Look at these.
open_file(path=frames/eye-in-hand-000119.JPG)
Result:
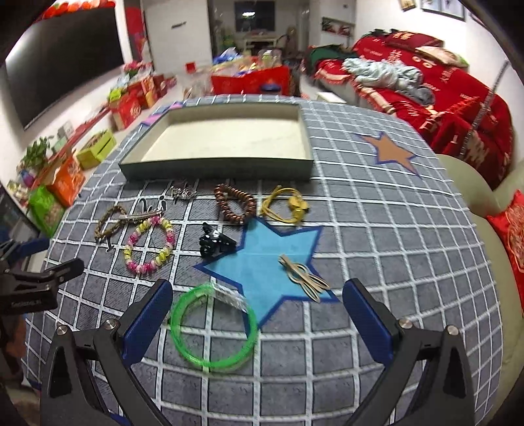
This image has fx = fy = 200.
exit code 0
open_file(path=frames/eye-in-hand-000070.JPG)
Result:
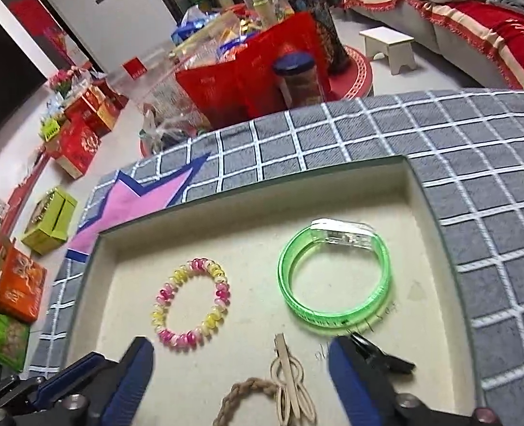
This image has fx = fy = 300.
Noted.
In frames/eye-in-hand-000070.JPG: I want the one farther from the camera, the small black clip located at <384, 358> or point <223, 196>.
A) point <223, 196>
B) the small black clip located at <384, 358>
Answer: A
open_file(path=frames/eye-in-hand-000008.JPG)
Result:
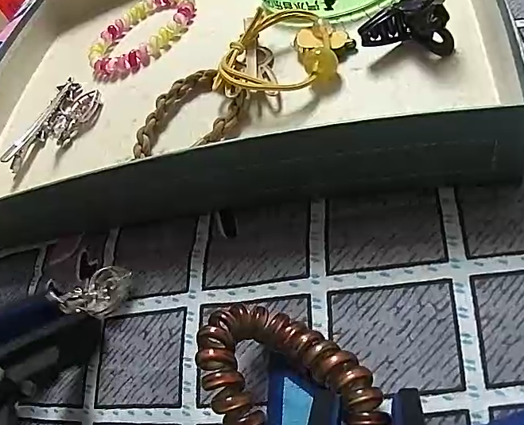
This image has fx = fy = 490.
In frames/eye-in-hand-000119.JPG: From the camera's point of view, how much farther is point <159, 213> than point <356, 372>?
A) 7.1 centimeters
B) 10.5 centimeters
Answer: B
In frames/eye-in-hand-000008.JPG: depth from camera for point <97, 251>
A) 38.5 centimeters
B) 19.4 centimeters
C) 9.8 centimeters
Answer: B
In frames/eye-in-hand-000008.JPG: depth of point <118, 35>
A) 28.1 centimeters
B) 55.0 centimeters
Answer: A
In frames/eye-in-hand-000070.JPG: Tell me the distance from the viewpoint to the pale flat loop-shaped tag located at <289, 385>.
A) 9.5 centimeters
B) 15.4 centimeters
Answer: B
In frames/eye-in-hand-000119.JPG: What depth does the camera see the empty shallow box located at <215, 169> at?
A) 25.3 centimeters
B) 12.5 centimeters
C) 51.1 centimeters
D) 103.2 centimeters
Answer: A
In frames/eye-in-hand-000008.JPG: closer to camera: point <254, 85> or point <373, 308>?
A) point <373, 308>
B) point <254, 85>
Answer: A
